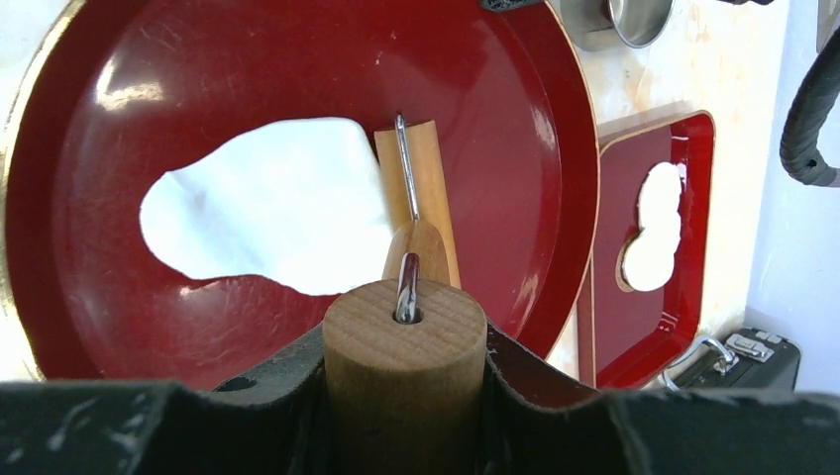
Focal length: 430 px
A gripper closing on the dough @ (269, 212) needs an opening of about 6.9 cm.
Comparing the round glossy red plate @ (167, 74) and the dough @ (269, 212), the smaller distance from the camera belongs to the round glossy red plate.
